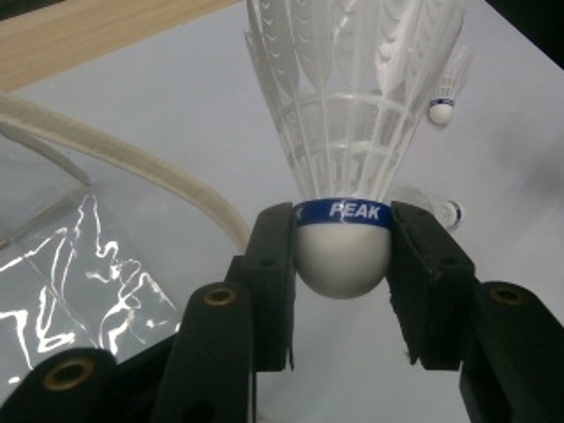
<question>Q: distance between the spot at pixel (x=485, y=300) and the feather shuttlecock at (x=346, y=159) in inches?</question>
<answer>Around 1.7in.</answer>
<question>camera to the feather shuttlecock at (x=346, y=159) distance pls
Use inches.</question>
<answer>It's 3.5in away.</answer>
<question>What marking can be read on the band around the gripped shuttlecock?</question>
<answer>The word PEAK</answer>
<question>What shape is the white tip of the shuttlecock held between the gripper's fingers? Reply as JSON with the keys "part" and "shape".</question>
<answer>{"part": "shuttlecock tip", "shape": "rounded dome"}</answer>
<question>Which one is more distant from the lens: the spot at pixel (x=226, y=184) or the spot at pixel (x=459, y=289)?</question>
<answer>The more distant is the spot at pixel (x=226, y=184).</answer>
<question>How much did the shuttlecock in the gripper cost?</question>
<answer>Can't tell from the photo</answer>
